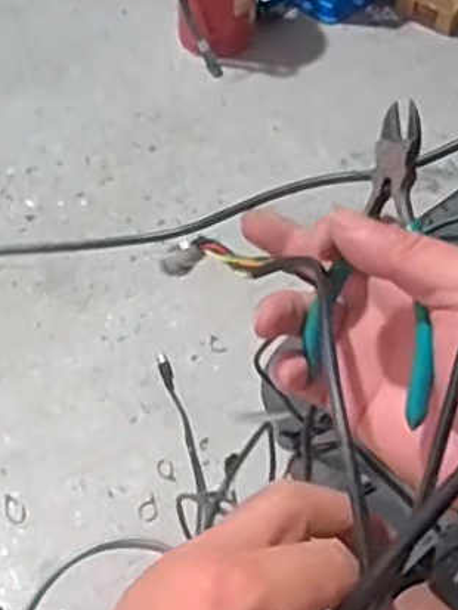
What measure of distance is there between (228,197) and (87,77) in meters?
0.36

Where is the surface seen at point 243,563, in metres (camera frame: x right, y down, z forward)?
(0.005, 0.087, 0.295)

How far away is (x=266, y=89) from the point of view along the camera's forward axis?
4.494 ft

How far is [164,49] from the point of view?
1439 mm

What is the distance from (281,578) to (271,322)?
0.359 ft

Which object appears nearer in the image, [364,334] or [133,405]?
[364,334]

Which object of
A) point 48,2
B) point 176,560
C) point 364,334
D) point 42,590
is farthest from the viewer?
point 48,2

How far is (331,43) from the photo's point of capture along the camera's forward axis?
145.4cm

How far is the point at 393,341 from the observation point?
1.236ft

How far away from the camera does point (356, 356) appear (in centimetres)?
38.3

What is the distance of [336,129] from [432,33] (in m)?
0.29

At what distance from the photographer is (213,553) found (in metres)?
0.30

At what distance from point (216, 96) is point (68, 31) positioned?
1.040 feet

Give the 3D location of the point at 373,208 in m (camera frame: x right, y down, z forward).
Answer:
(0.064, -0.043, 0.376)

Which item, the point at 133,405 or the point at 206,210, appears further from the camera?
the point at 206,210

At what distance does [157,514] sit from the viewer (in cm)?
96.8

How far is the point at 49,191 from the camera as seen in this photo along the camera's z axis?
123.5 centimetres

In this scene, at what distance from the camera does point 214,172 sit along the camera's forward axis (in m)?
1.28

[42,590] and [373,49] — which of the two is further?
[373,49]

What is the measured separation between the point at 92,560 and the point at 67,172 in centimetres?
58.3

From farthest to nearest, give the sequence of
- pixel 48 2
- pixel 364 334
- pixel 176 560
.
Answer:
pixel 48 2 → pixel 364 334 → pixel 176 560

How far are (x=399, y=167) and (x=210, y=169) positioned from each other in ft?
3.08

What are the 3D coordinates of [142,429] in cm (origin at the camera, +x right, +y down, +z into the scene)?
(-10.3, 14.7, 102.8)
